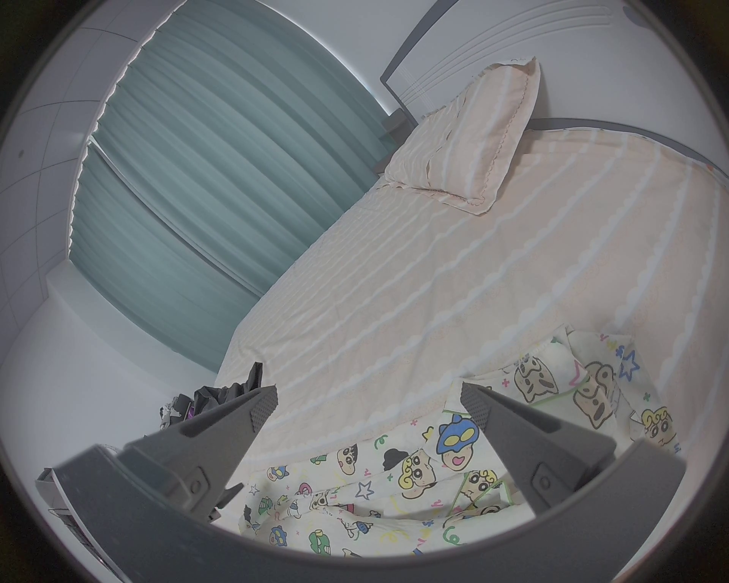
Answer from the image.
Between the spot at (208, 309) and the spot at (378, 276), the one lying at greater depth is the spot at (208, 309).
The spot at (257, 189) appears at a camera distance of 121 centimeters.
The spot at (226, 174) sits 110 centimeters from the camera.
